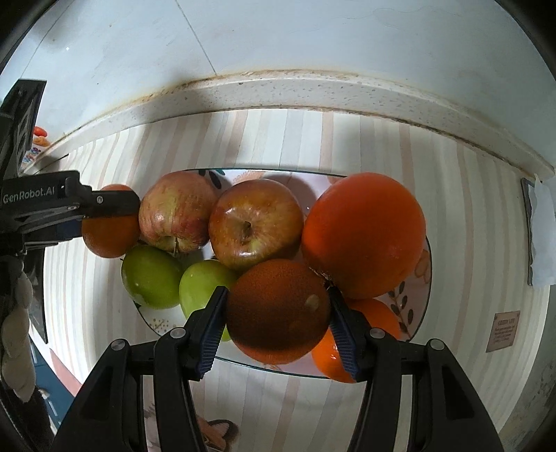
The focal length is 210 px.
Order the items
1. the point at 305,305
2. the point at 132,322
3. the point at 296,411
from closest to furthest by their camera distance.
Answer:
the point at 305,305 < the point at 296,411 < the point at 132,322

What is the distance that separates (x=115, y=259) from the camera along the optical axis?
8.04 inches

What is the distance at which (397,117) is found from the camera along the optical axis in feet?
0.57

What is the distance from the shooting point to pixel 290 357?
0.09 m

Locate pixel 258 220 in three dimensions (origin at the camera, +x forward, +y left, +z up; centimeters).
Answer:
(11.6, 1.0, 0.9)

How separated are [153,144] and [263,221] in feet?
0.69

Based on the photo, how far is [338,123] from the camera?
0.18 metres

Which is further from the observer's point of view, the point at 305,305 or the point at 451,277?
the point at 451,277

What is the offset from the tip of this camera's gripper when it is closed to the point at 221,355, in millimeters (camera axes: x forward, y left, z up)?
(20, 45, -58)

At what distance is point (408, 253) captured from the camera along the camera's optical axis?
0.301 ft

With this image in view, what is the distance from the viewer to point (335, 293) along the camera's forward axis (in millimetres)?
101

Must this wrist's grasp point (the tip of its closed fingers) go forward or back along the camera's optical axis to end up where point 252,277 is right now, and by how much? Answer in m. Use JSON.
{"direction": "back", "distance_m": 0.033}

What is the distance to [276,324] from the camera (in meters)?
0.08

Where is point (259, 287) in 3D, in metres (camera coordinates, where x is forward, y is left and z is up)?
(0.090, 0.007, -0.022)

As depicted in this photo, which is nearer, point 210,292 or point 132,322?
point 210,292

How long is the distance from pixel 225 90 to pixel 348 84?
0.12 metres

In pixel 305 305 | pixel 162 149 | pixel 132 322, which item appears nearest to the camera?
pixel 305 305

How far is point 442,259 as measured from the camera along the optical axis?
15.1cm

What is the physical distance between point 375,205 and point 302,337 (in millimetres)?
69

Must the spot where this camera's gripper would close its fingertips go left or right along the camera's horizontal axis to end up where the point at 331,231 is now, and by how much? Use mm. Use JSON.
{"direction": "right", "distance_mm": 26}

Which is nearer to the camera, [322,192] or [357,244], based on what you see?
[357,244]

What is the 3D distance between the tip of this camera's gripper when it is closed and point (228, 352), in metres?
0.07

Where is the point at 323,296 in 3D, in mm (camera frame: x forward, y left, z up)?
(91, -21, -26)

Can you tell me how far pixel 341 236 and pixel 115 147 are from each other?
0.33 m

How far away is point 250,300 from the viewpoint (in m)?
0.09

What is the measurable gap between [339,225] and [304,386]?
0.478 ft

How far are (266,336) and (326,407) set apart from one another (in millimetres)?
140
